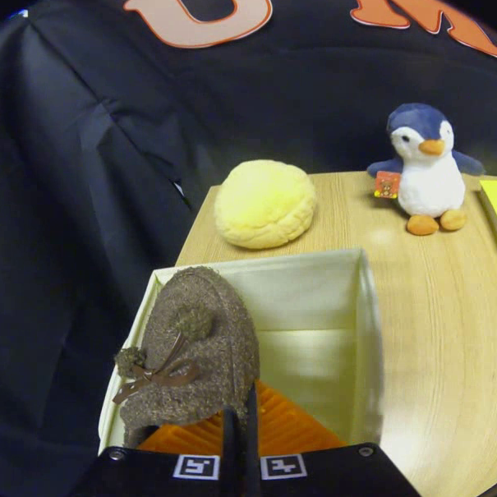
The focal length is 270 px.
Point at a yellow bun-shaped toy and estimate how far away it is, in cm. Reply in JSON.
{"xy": [264, 196], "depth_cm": 36.2}
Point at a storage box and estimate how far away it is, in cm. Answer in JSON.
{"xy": [309, 291], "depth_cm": 23.5}
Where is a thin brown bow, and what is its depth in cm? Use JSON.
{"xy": [177, 365], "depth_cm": 12.5}
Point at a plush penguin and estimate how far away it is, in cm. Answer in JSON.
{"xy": [429, 163], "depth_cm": 28.0}
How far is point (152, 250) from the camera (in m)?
0.840
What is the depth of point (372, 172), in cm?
35.3
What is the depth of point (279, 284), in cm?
23.4
